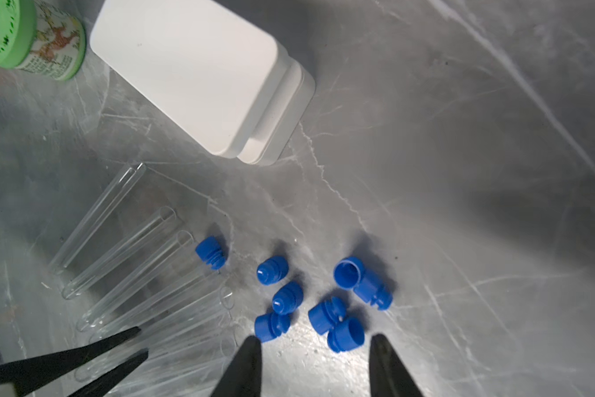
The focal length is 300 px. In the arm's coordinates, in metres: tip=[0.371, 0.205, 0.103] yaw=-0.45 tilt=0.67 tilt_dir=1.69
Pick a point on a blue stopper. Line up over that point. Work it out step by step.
Blue stopper: pixel (288, 298)
Spot straight below the gripper: (362, 293)
Gap right in the image ≈ -0.047 m
Gap up in the image ≈ -0.009 m
Image right, in the arm's axes = (cos(yaw), sin(yaw)) = (cos(-0.45), sin(-0.45)) = (0.900, -0.435)
Image up, in the arm's axes = (-sin(yaw), cos(yaw)) = (0.435, 0.900)
Move = gap right · image right + gap up · image up = -0.047 · (0.900, -0.435) + (-0.009) · (0.435, 0.900) = (-0.046, 0.012) m
Goal = tip + move = (0.371, 0.205) + (-0.046, 0.012) = (0.325, 0.217) m
Distance to move = √((-0.046)² + 0.012²) = 0.048 m
Lined up before the move (within 0.02 m)? 0.048 ≥ 0.02, so no
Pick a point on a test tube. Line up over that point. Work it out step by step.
Test tube: pixel (131, 171)
Spot straight below the gripper: (362, 293)
Gap right in the image ≈ -0.207 m
Gap up in the image ≈ 0.073 m
Image right, in the arm's axes = (cos(yaw), sin(yaw)) = (cos(-0.45), sin(-0.45)) = (0.900, -0.435)
Image up, in the arm's axes = (-sin(yaw), cos(yaw)) = (0.435, 0.900)
Move = gap right · image right + gap up · image up = -0.207 · (0.900, -0.435) + 0.073 · (0.435, 0.900) = (-0.155, 0.156) m
Goal = tip + move = (0.371, 0.205) + (-0.155, 0.156) = (0.216, 0.361) m
Distance to move = √((-0.155)² + 0.156²) = 0.220 m
Lined up before the move (within 0.02 m)? 0.220 ≥ 0.02, so no
